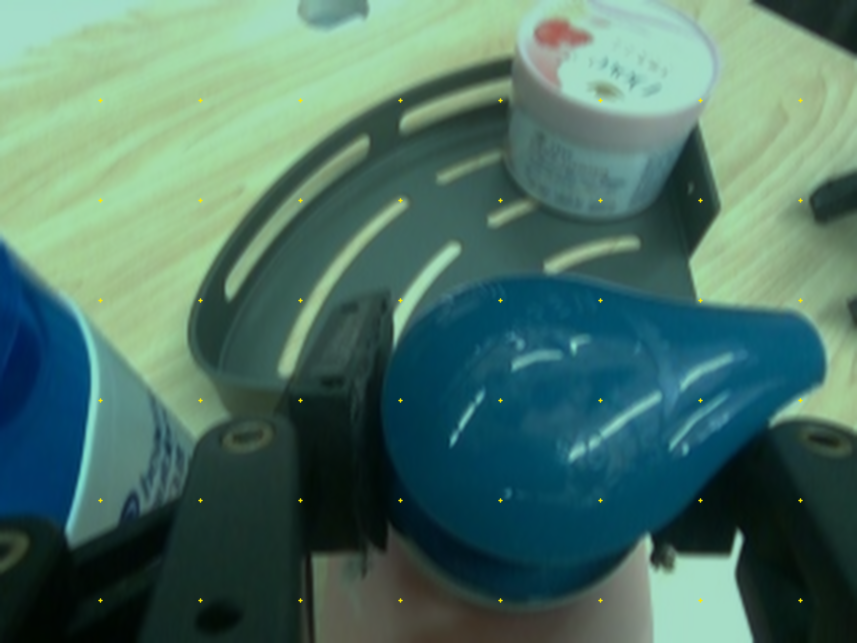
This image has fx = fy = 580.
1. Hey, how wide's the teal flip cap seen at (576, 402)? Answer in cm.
5.1cm.
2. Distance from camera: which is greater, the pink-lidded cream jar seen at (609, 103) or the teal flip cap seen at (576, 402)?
The pink-lidded cream jar.
